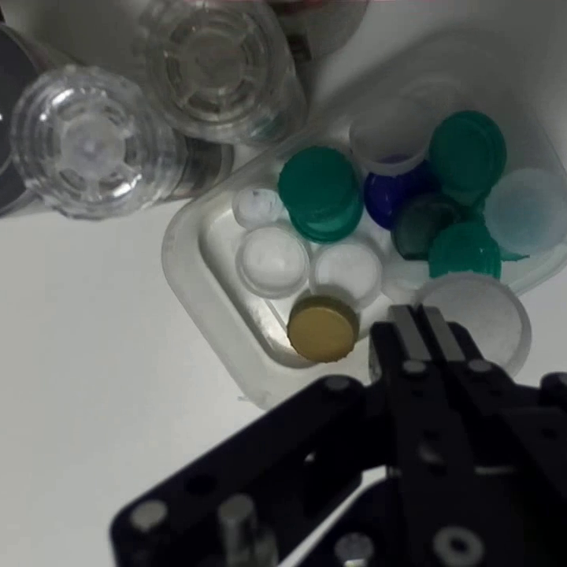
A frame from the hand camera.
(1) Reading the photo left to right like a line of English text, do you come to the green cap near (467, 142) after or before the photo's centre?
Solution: after
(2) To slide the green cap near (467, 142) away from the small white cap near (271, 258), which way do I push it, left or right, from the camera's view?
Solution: right
